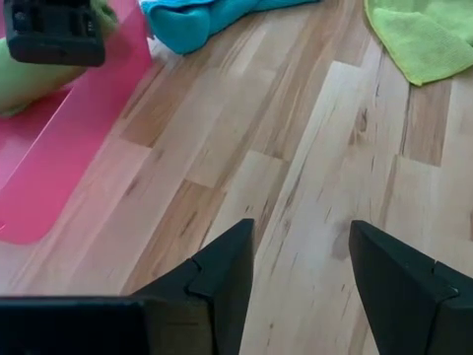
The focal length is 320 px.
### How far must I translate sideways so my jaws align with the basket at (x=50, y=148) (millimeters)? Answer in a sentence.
Lining my fingers up with the basket at (x=50, y=148) takes a sideways move of 186 mm to the left.

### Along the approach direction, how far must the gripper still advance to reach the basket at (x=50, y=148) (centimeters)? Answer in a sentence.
The along-axis distance from the fingertips to the basket at (x=50, y=148) works out to 13.8 cm.

